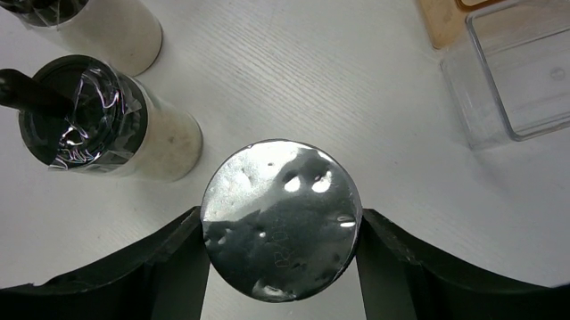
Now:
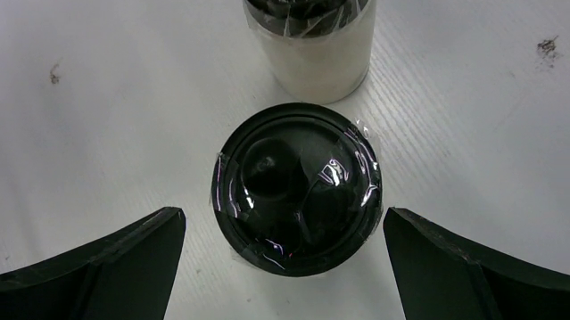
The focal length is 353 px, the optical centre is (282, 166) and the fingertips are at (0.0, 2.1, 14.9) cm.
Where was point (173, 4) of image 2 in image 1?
out of view
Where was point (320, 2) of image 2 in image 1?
out of view
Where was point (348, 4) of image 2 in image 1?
out of view
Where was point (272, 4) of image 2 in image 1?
[19, 5]
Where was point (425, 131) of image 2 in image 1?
[219, 61]
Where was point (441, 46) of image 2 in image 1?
out of view
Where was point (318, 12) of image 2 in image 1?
out of view
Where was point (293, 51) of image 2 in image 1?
[77, 34]
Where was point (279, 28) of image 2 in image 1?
[39, 20]
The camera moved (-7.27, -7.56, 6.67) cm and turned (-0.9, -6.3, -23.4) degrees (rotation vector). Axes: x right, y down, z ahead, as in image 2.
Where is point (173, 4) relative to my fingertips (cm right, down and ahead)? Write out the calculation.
Match in image 1: out of view, so can't triangulate
Estimated depth ≈ 27.2 cm
Right of the camera ≈ -8.5 cm
Down from the camera ≈ -12.6 cm
From the fingertips = (right, down, depth) − fingertips = (-8.5, -12.6, 27.2) − (0.0, 2.1, 14.9) = (-8.5, -14.7, 12.3) cm
Between the fingers? no
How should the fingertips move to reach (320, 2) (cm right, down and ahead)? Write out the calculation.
Match in image 1: out of view, so can't triangulate
Estimated depth ≈ 13.3 cm
Right of the camera = (x − centre x) × depth / focal length = (320 − 282) × 13.3 / 353 = 1.4 cm
Down from the camera = (y − centre y) × depth / focal length = (2 − 166) × 13.3 / 353 = -6.2 cm
From the fingertips = (right, down, depth) − fingertips = (1.4, -6.2, 13.3) − (0.0, 2.1, 14.9) = (1.4, -8.3, -1.6) cm
Between the fingers? no
